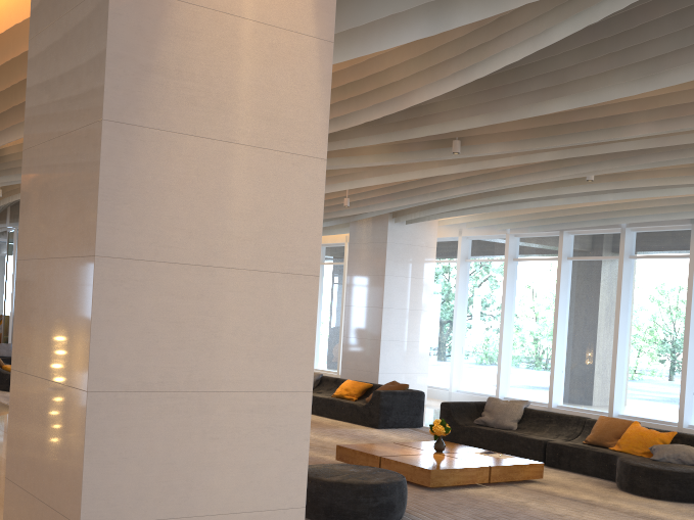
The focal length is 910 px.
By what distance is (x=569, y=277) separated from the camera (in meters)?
17.1

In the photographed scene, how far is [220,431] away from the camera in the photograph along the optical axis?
4.51 meters

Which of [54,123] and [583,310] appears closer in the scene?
[54,123]

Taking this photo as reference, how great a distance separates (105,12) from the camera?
4246mm

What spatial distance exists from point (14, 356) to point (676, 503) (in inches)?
264

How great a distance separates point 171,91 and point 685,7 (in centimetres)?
377

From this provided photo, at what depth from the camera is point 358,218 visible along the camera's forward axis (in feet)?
56.6

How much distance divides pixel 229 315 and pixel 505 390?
14.2 metres

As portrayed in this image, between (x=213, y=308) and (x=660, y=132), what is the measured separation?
5.46 meters

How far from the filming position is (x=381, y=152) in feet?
35.1

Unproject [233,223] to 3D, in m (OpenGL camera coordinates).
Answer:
(-0.57, 0.18, -4.58)

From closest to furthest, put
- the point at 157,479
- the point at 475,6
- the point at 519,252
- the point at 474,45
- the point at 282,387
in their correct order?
the point at 157,479 → the point at 282,387 → the point at 475,6 → the point at 474,45 → the point at 519,252

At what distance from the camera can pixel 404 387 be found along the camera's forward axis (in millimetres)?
13949

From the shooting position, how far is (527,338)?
17.8m

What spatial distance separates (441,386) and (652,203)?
6.98 meters

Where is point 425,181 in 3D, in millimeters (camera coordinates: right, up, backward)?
(1160, 1152, -13566)

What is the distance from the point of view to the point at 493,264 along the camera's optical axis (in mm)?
18761

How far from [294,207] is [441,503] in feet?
14.2

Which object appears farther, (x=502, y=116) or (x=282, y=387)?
(x=502, y=116)

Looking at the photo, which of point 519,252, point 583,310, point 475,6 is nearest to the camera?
point 475,6

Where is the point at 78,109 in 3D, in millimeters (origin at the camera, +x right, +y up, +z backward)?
(-1312, 729, -4470)

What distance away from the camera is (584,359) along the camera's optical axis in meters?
16.6
